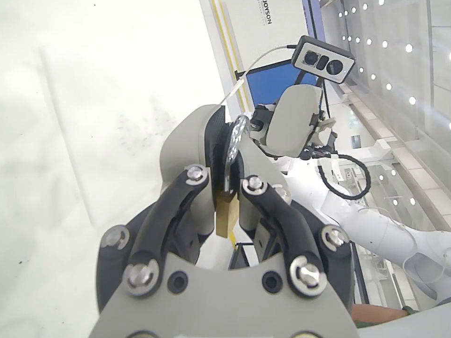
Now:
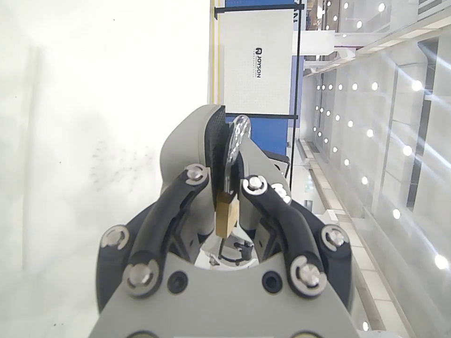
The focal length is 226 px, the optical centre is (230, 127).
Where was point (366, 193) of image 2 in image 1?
[416, 113]
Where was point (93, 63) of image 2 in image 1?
[90, 49]
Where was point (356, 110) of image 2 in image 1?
[388, 27]
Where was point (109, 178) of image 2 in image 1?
[140, 144]
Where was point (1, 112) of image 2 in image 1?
[30, 106]
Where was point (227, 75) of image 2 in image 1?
[238, 32]
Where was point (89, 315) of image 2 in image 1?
hidden
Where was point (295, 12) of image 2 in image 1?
out of view
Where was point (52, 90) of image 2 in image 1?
[64, 80]
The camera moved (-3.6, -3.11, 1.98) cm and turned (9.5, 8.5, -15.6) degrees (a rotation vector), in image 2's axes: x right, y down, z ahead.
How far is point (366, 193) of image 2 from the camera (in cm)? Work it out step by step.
Match in image 1: (416, 113)
Lens distortion: too large to triangulate
Depth by eye ≈ 609.9 cm
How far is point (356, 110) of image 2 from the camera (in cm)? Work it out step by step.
Match in image 1: (388, 27)
Lens distortion: too large to triangulate
Depth by eye ≈ 656.6 cm
